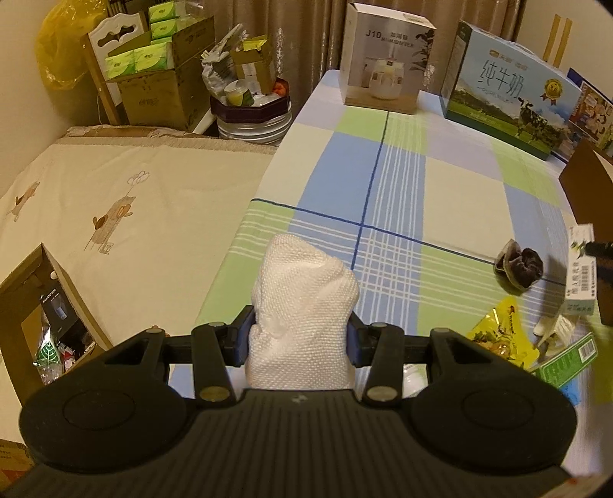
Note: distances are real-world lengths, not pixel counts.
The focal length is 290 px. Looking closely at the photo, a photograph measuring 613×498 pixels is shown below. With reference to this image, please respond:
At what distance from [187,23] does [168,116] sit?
439mm

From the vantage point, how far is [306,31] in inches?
45.39

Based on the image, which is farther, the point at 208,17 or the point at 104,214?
the point at 208,17

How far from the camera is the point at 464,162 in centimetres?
39.5

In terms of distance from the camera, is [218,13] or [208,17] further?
[218,13]

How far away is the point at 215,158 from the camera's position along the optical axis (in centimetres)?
78.9

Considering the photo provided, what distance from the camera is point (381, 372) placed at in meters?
0.070

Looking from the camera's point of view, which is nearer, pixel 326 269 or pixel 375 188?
pixel 326 269

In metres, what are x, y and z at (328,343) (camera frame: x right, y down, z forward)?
(0.012, 0.042, 0.117)

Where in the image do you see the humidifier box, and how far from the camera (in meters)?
[387,61], 0.385 meters

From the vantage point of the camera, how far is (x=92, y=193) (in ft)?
2.336

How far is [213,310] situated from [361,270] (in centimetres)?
14.4

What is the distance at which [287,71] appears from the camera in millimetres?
1348

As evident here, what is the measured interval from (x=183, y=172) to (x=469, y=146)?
0.714 m

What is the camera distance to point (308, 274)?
13.5 centimetres

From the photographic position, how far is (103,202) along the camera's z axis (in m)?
0.688

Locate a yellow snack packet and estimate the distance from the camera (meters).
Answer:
(498, 333), 0.223 meters

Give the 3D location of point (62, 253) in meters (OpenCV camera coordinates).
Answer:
(-0.644, 0.025, 0.578)

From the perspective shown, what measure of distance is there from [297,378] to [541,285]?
13.65 inches
